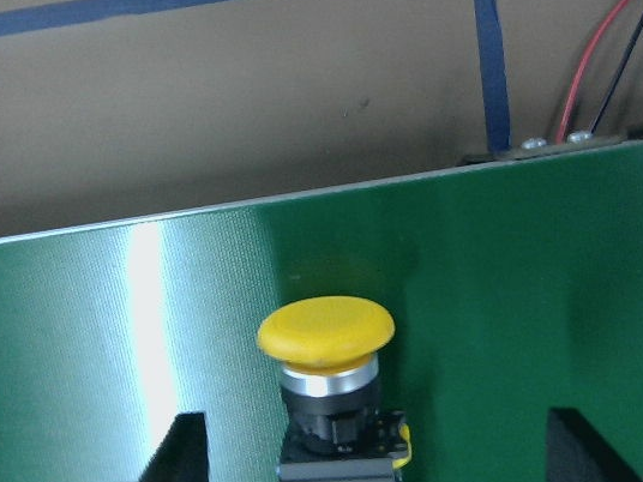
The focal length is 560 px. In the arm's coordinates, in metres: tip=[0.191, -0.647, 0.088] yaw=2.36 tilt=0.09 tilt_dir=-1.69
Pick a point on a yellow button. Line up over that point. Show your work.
Yellow button: pixel (326, 348)
Where the gripper would land: (373, 419)
Offset right in the picture: about -0.012 m
Offset up in the picture: about 0.023 m
Picture right, in the arm's axes = (cos(yaw), sin(yaw)) = (cos(2.36), sin(2.36)) = (-0.710, 0.704)
Picture up, in the arm's axes = (-sin(yaw), cos(yaw)) = (-0.704, -0.710)
Move = offset right * picture right + offset up * picture up = -0.012 * (-0.710, 0.704) + 0.023 * (-0.704, -0.710) = (-0.008, -0.025) m
Goal = tip + move = (0.191, -0.647) + (-0.008, -0.025) = (0.183, -0.672) m
Length of the move = sqrt((-0.008)^2 + (-0.025)^2) = 0.026 m
Lined up already (within 0.02 m)? 0.026 >= 0.02, so no
